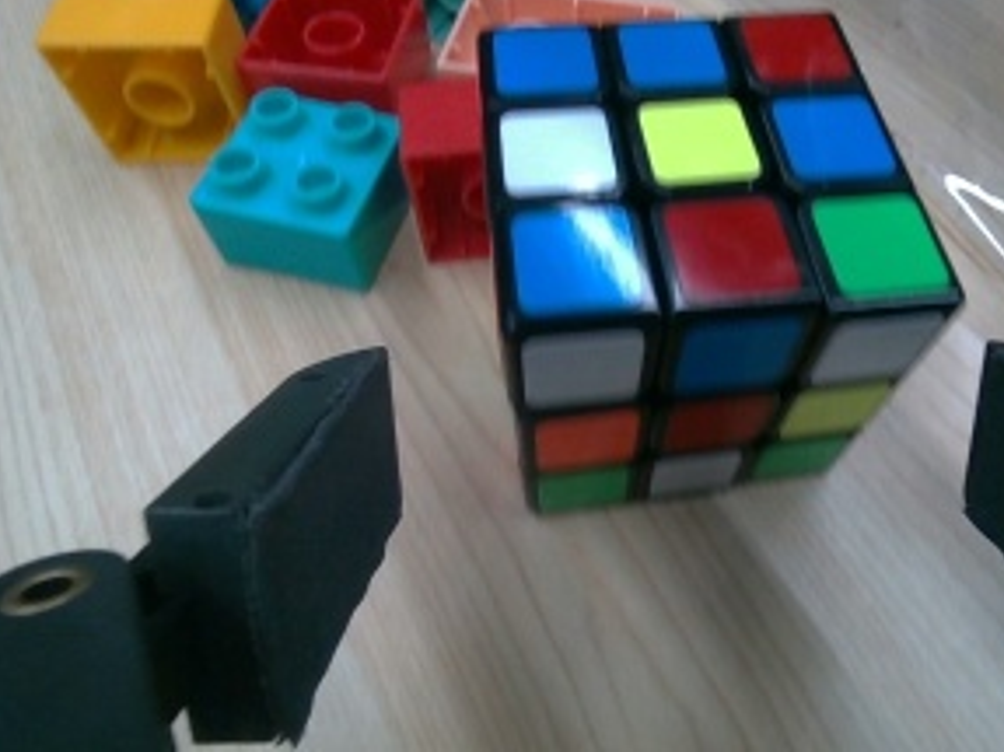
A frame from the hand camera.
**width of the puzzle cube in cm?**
5.4

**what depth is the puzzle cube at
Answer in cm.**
9.1

